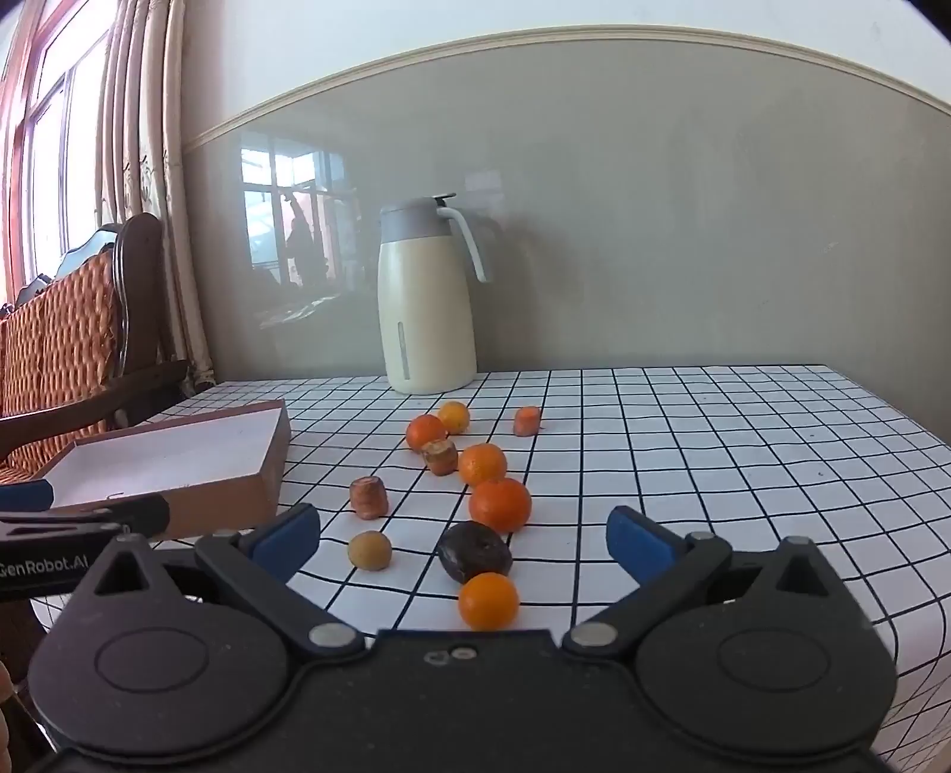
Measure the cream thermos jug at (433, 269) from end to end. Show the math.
Actual span ≈ 27.1 cm
Edges: (433, 197), (433, 392)
Apparent span = 392 - 197 = 195 px
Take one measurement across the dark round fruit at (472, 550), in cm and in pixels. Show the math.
Actual span ≈ 4.0 cm
Edges: (439, 557), (505, 544)
Apparent span = sqrt((505 - 439)^2 + (557 - 544)^2) = 67 px
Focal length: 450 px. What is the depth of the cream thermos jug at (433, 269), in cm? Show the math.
Depth = focal length * actual span / apparent span = 450 * 27.1 / 195 = 62.5 cm
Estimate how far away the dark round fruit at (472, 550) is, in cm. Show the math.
Depth = focal length * actual span / apparent span = 450 * 4.0 / 67 = 26.9 cm
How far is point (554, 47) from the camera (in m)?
0.532
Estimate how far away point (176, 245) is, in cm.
75.6
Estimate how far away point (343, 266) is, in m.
0.738
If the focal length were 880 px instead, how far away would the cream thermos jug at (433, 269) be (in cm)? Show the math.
Depth = focal length * actual span / apparent span = 880 * 27.1 / 195 = 122.3 cm
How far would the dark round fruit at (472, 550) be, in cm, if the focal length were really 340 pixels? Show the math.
Depth = focal length * actual span / apparent span = 340 * 4.0 / 67 = 20.3 cm
